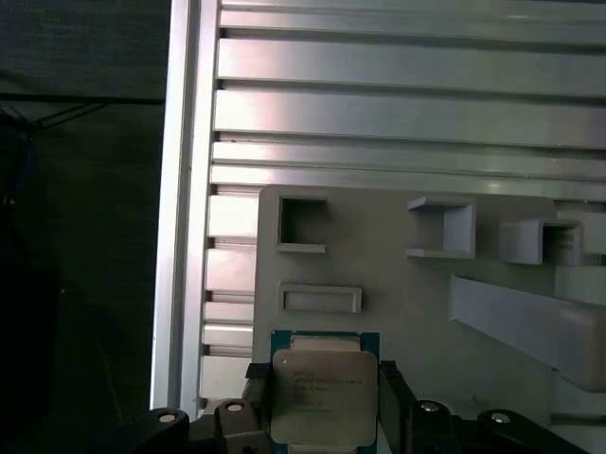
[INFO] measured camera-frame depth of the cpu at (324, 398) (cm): 15.1
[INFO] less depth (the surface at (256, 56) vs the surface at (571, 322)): surface at (571, 322)
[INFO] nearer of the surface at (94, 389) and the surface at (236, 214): surface at (236, 214)
